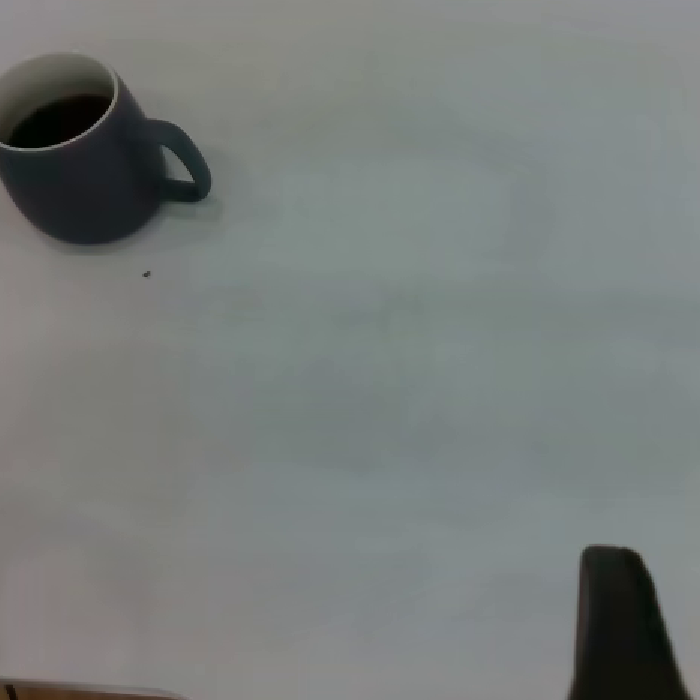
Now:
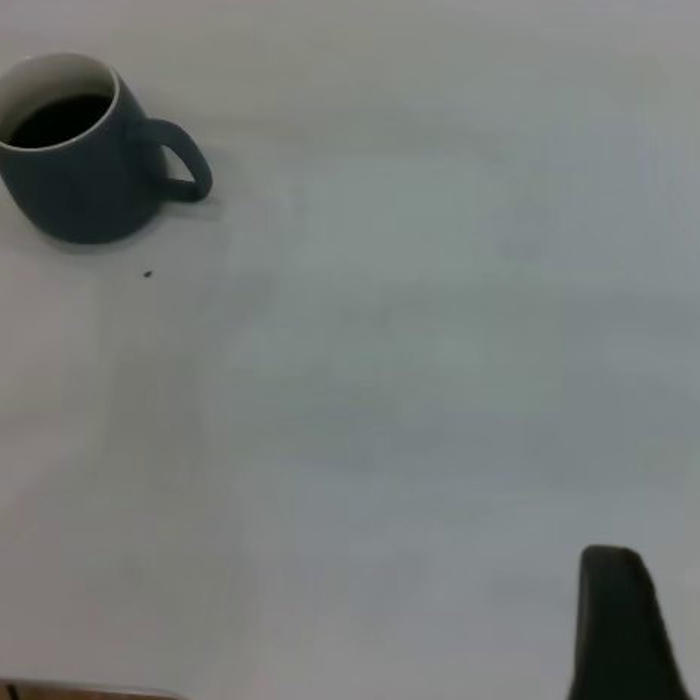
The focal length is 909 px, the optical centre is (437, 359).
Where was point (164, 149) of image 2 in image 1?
[163, 149]
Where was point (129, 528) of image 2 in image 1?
[127, 528]
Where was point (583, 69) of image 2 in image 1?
[583, 70]
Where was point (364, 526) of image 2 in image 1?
[363, 527]
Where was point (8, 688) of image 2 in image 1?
[6, 689]
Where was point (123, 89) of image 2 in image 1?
[123, 90]
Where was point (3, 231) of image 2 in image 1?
[3, 231]
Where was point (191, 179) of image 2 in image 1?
[190, 179]
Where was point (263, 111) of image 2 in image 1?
[262, 112]
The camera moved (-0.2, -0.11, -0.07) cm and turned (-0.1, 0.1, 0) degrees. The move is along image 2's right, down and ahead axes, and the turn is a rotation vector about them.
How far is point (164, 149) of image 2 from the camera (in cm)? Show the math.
Match in image 1: (163, 149)
Lens distortion: small
Corrected for the turn = (163, 149) rotated by (0.1, -0.1, 0) degrees = (161, 147)
Shift in x = 161 − 164 = -3 px, too small to triangulate
Depth by eye ≈ 60.1 cm
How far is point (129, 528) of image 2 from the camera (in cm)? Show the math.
Match in image 1: (127, 528)
Lens distortion: small
Corrected for the turn = (127, 528) rotated by (0.1, -0.1, 0) degrees = (125, 526)
Shift in x = 125 − 129 = -4 px, too small to triangulate
Depth by eye ≈ 48.4 cm
